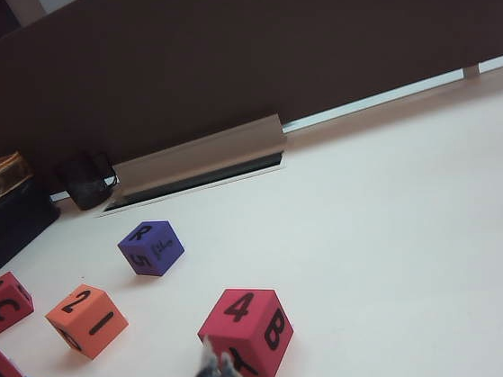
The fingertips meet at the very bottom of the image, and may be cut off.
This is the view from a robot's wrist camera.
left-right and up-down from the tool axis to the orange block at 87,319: Left by 0.169m; down by 0.234m
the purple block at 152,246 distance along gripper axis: 0.343m
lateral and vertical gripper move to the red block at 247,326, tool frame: Left by 0.001m; down by 0.155m
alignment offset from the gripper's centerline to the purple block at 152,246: Left by 0.127m; down by 0.221m
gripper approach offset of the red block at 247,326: 0.156m
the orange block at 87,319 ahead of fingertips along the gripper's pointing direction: 0.235m
